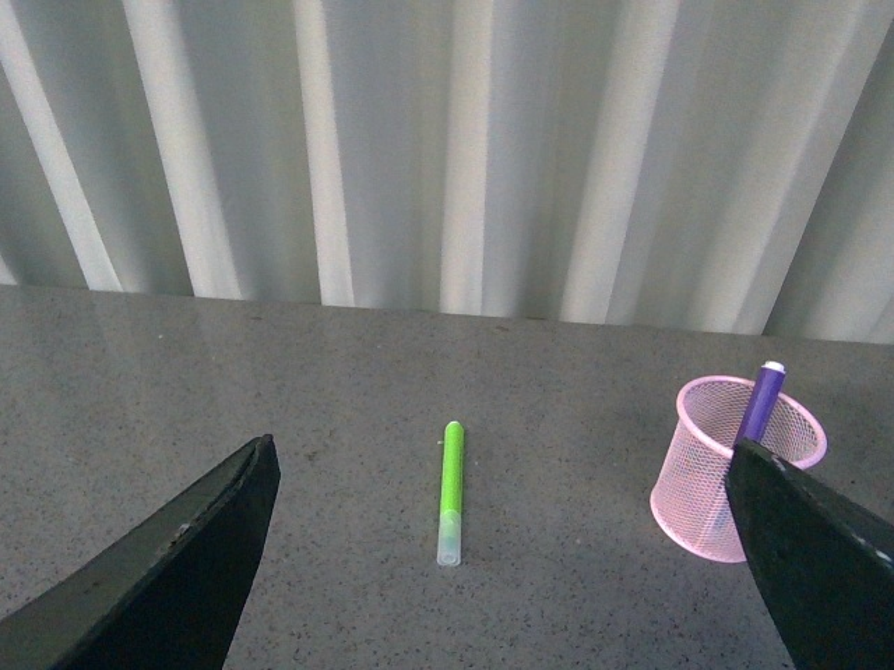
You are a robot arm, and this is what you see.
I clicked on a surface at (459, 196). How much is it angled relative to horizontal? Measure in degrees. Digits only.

87

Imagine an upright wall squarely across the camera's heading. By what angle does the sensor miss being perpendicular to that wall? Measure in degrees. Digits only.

59

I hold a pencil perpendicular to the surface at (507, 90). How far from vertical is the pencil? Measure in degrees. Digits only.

87

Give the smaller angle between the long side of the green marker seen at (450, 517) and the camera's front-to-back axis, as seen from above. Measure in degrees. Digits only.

1

